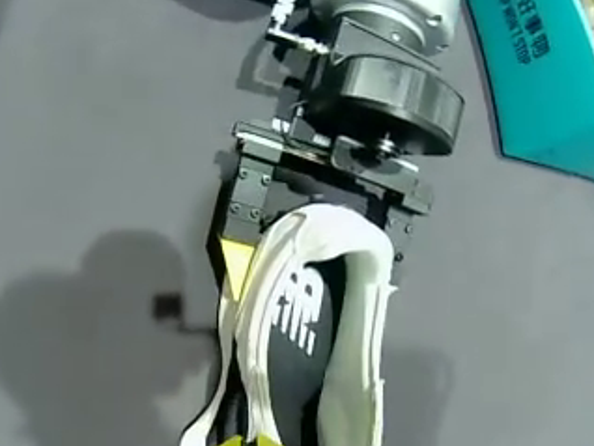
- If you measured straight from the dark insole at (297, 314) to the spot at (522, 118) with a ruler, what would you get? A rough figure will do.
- I get 284 mm.
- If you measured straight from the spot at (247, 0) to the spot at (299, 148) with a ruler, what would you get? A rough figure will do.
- I get 175 mm.
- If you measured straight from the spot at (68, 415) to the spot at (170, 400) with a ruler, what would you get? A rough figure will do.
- I get 82 mm.
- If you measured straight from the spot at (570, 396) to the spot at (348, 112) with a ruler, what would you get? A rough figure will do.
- I get 438 mm.
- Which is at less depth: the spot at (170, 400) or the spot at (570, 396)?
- The spot at (170, 400) is in front.
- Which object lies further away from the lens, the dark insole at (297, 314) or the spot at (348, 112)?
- The dark insole at (297, 314) is the more distant one.
